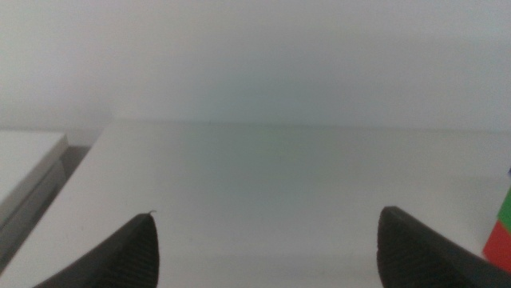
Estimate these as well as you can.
Question: How far off is the red cube at [500, 243] from the hand's fingertips? Tell me briefly.
Answer: 14.1 in in a straight line.

